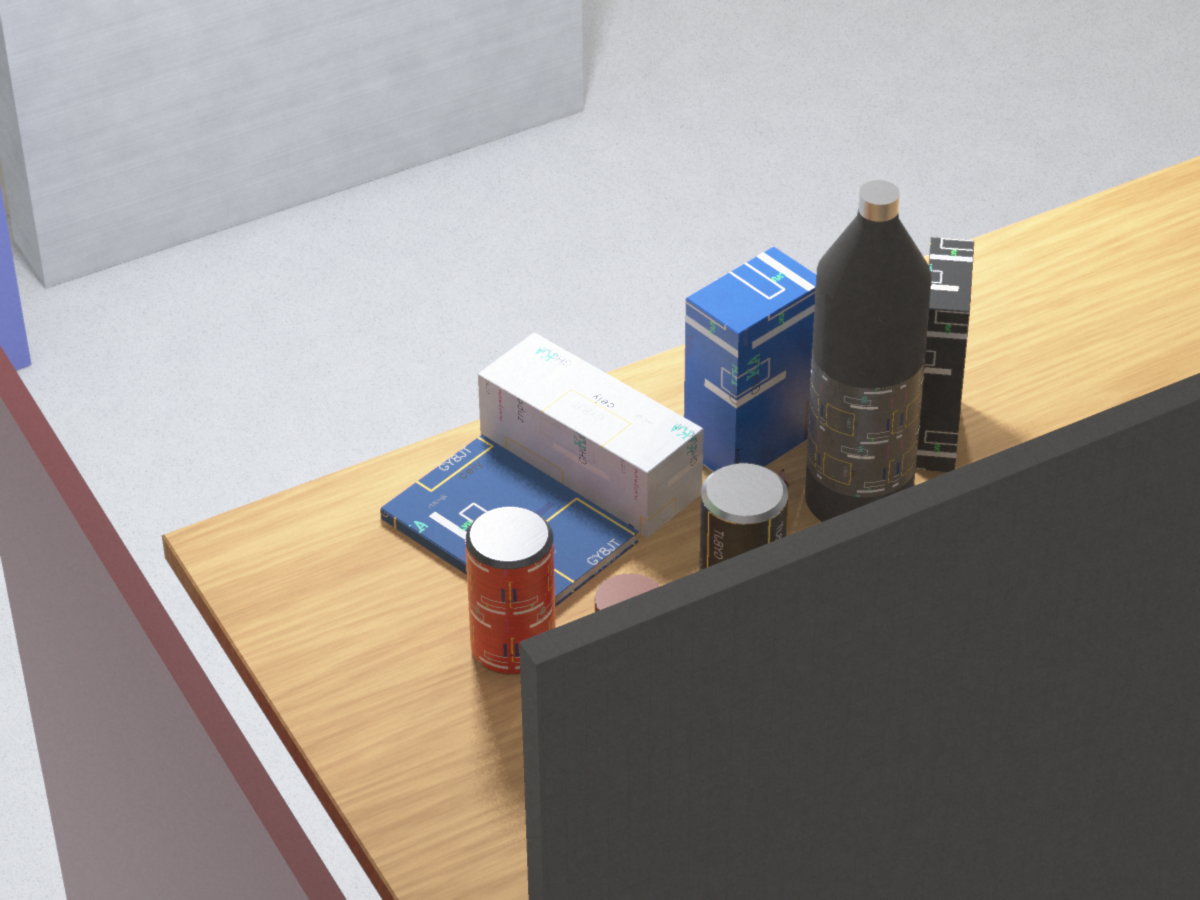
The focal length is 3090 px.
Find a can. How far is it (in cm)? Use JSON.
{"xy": [508, 584], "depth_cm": 229.5}
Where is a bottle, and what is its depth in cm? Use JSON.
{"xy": [867, 359], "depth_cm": 235.4}
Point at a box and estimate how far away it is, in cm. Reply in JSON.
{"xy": [945, 352], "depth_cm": 244.5}
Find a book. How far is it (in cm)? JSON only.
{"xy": [502, 484], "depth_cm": 250.6}
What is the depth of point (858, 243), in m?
2.314
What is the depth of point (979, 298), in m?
2.695
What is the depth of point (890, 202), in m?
2.292
